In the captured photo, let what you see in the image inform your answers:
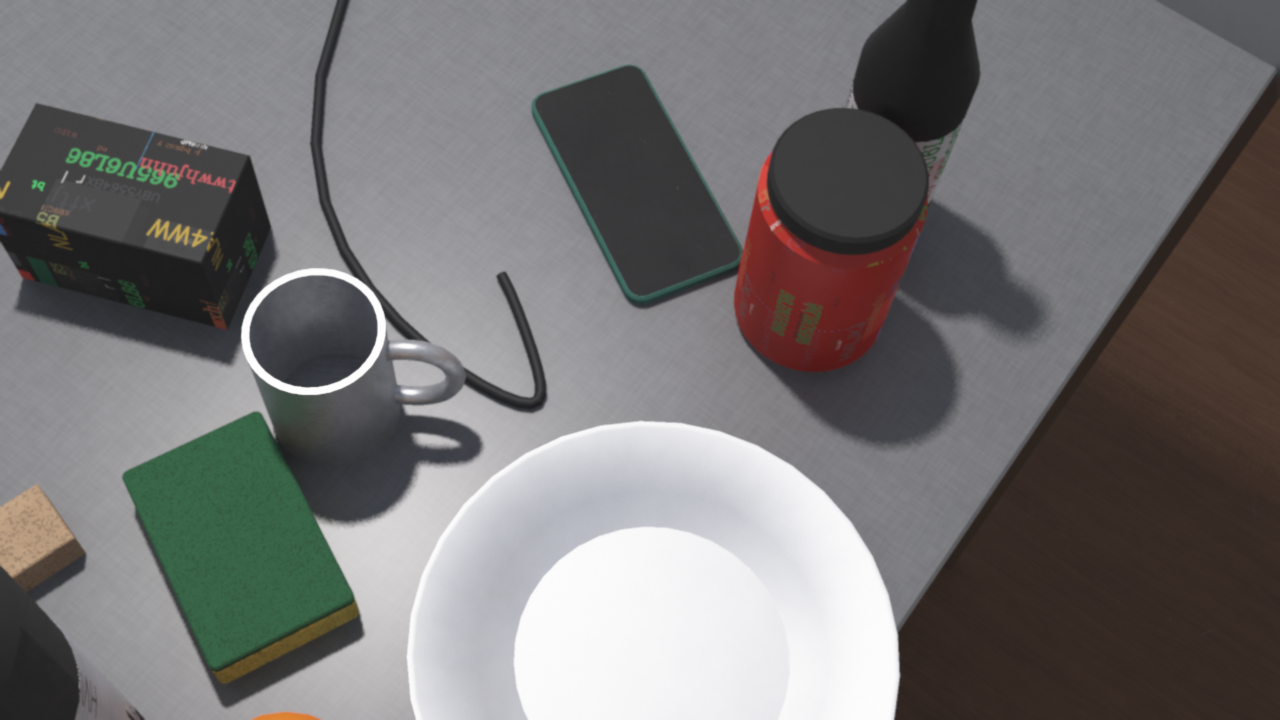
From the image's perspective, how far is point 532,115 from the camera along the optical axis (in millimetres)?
922

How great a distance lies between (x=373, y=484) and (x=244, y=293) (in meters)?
0.135

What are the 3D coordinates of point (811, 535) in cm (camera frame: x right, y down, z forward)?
(8.7, 8.9, 79.8)

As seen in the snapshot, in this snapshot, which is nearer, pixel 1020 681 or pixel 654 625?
pixel 654 625

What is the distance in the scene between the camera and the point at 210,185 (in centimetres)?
80.7

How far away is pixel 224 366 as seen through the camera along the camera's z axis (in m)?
0.841

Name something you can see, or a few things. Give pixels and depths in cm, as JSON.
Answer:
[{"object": "phone", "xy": [636, 184], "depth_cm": 89.6}]

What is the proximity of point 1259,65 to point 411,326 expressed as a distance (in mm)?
542

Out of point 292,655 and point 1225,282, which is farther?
point 1225,282

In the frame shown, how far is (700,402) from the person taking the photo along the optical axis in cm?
84.7

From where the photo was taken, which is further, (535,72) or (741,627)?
(535,72)

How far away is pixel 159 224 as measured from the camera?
795 mm

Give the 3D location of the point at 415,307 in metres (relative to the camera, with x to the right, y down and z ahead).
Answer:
(-0.123, -0.029, 0.863)

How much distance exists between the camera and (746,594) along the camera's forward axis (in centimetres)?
79.6

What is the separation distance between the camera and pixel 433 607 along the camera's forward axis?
0.766m

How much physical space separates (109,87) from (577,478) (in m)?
0.370

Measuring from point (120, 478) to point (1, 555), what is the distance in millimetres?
71

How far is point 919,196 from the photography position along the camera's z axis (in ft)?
2.454
